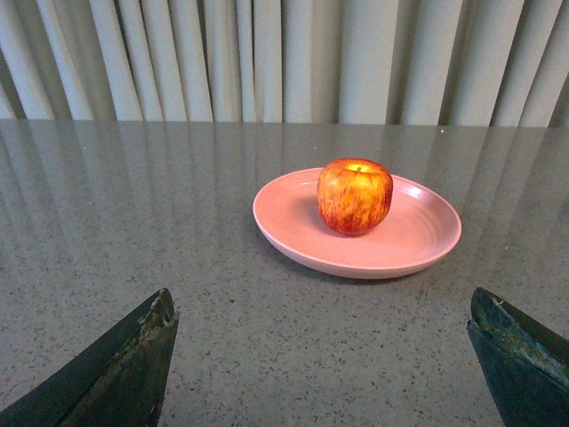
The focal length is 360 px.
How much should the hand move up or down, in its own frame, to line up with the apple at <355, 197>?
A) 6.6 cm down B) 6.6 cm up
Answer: A) 6.6 cm down
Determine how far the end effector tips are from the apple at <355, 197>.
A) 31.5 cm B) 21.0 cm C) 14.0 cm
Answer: B) 21.0 cm
